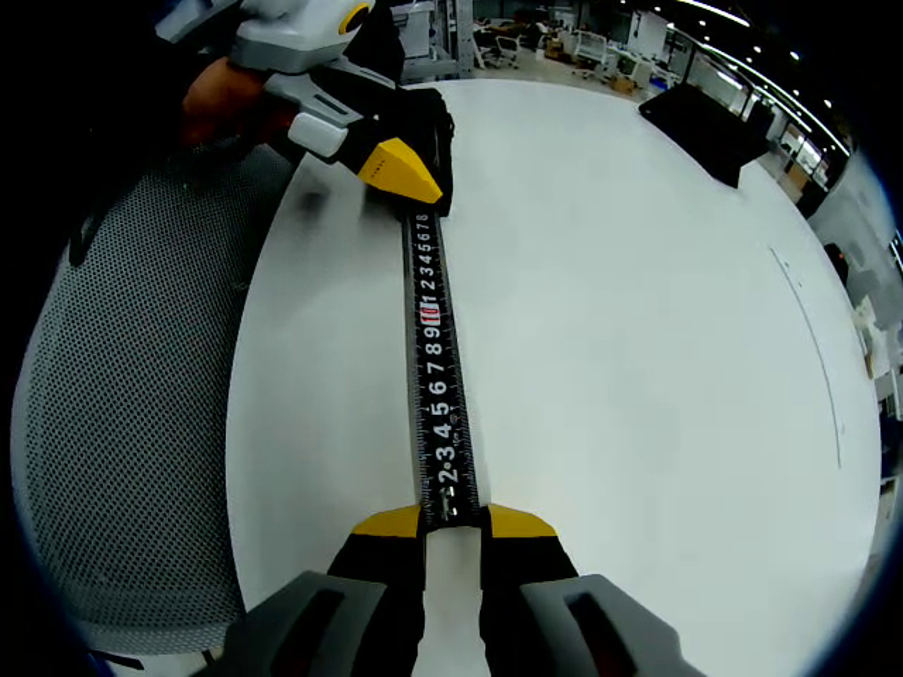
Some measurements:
(1) Checking: how far is the black tape measure at (449, 501) from my camera right now?
Solution: 107 mm.
(2) Do you know how wide the black tape measure at (449, 501) is?
Solution: 22 mm.
